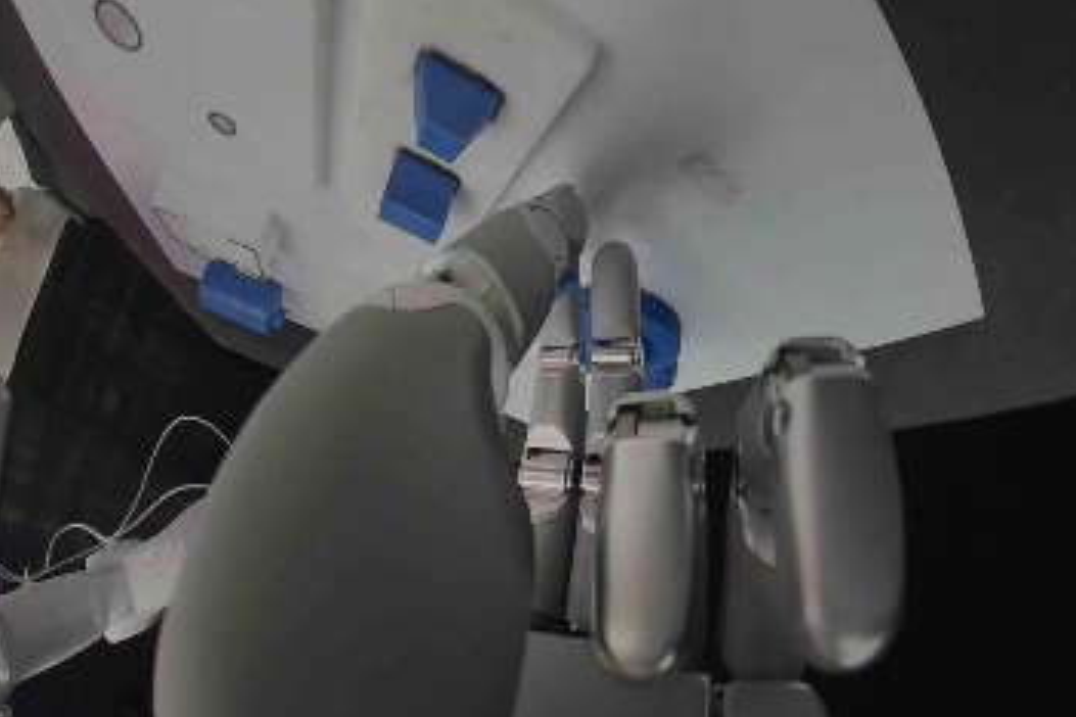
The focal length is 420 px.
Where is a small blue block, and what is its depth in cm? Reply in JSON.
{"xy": [452, 108], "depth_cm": 9.1}
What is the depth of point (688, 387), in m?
0.235
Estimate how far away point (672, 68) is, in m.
0.083
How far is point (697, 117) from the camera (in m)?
0.092
